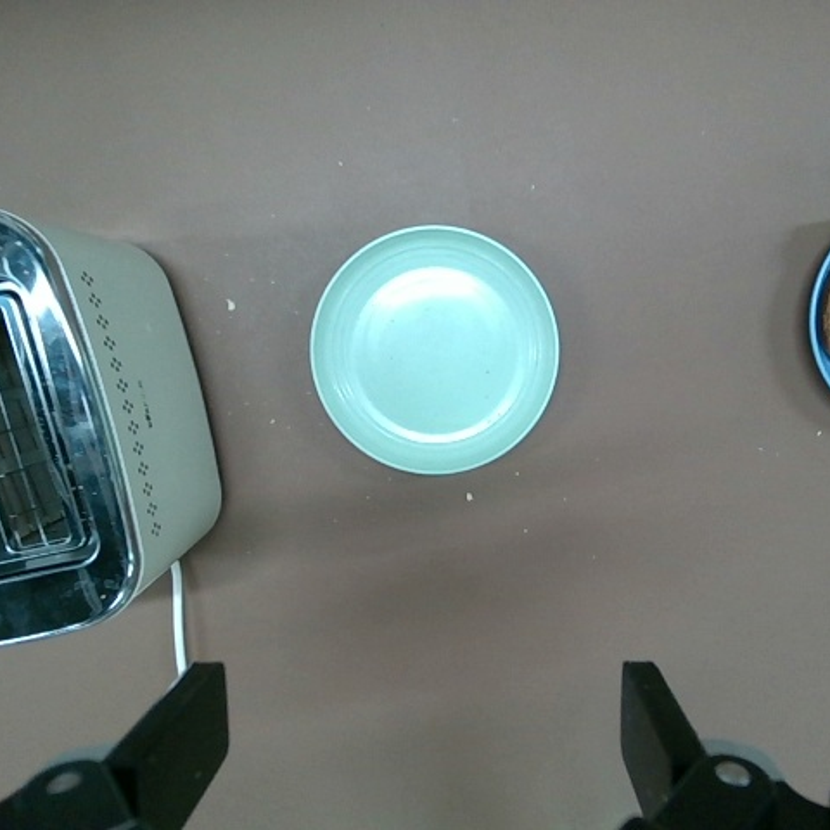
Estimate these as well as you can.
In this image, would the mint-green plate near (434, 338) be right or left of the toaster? Right.
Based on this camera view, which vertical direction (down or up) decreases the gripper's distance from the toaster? Up.
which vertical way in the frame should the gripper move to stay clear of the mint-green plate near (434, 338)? Down.
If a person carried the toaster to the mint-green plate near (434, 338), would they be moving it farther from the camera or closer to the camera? Farther.
